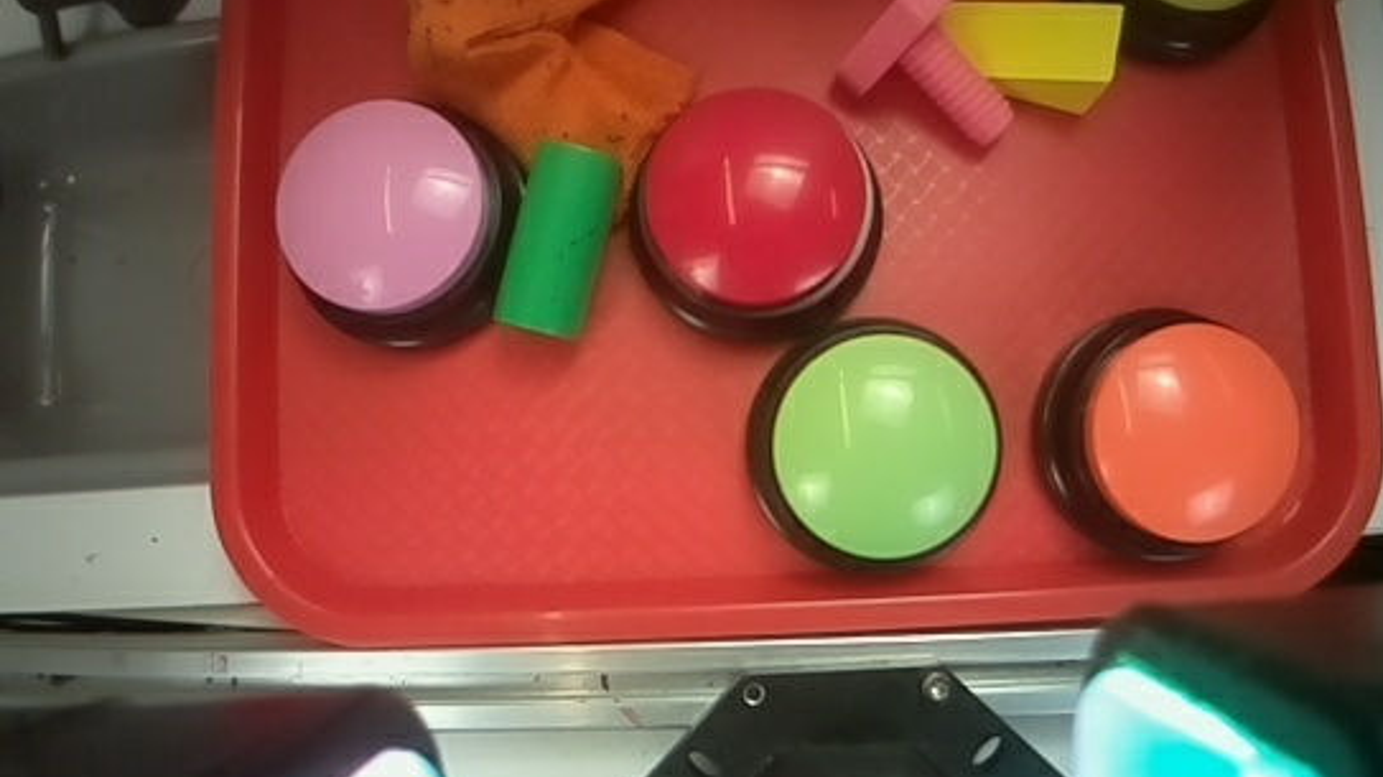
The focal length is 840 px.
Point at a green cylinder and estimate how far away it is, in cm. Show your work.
Location: (556, 240)
Endpoints: (536, 331), (585, 147)
Apparent size = √((585 - 536)² + (331 - 147)²) = 190 px
Real size ≈ 5.9 cm
Depth = focal length × real size / apparent size = 840 × 5.9 / 190 = 26.1 cm
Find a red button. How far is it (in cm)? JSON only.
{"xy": [760, 207], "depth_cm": 26.2}
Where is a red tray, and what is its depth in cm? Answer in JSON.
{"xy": [510, 531], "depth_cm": 28.7}
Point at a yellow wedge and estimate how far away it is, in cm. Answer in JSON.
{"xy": [1040, 52], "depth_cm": 28.5}
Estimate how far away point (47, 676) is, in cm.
28.1
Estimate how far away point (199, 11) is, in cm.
30.0
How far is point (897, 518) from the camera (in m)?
0.26
